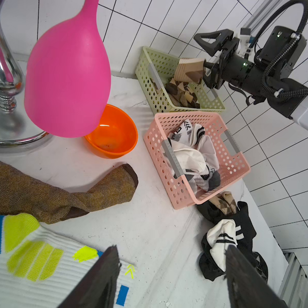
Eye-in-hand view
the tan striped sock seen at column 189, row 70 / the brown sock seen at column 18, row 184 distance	494 mm.
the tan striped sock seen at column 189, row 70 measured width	87 mm.
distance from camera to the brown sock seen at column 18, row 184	228 mm.
